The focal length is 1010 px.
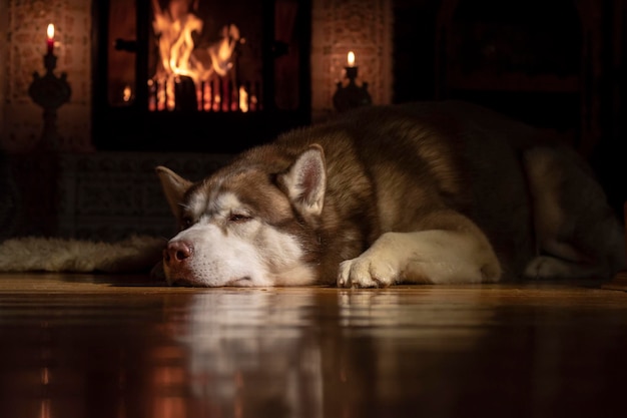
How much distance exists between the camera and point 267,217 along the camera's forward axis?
8.59ft

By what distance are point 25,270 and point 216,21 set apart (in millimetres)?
2523

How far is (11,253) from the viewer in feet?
12.3

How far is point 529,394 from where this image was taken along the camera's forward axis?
672 millimetres

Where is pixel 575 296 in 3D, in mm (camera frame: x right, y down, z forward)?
(557, 185, 2143)

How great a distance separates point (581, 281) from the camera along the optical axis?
3047mm

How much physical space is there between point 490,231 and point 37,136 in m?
3.39

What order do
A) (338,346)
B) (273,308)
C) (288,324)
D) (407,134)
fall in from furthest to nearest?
(407,134)
(273,308)
(288,324)
(338,346)

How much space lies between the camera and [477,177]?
303 cm

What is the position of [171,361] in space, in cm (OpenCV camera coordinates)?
(-12, 13, 88)

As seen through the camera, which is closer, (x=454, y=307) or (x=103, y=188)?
(x=454, y=307)

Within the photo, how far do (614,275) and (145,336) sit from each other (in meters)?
2.55

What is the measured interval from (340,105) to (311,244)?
301 centimetres

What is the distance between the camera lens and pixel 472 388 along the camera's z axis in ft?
2.29

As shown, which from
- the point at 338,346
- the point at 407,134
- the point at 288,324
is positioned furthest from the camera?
the point at 407,134

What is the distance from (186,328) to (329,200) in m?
1.52

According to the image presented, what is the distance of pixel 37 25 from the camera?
18.6 ft

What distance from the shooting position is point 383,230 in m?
2.77

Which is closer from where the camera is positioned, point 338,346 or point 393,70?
point 338,346

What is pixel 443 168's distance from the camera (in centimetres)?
297

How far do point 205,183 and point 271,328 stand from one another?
152cm

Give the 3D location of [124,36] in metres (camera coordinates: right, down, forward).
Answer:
(-1.08, -0.99, 5.77)

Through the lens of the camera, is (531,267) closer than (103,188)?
Yes
